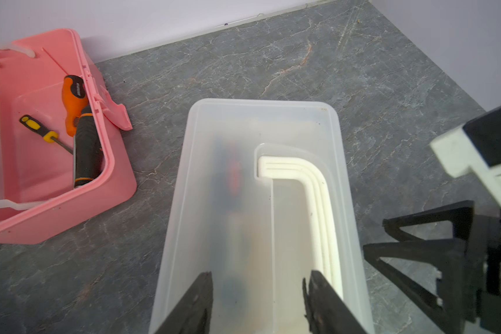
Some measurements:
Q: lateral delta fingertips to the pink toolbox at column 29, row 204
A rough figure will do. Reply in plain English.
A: The lateral shift required before the jaws line up with the pink toolbox at column 29, row 204 is 0.23 metres left.
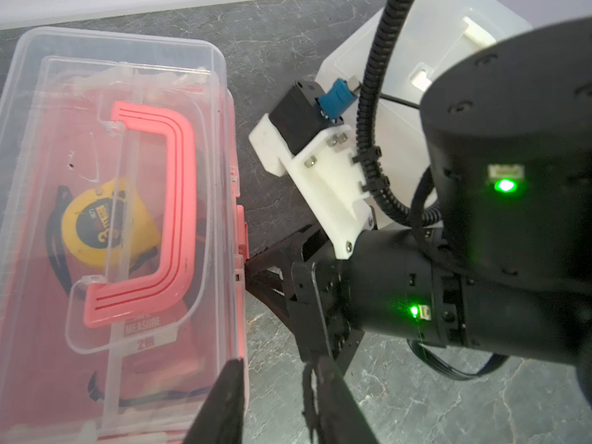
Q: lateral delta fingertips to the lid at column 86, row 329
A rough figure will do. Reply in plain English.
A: The lateral shift required before the jaws line up with the lid at column 86, row 329 is 0.08 metres left.
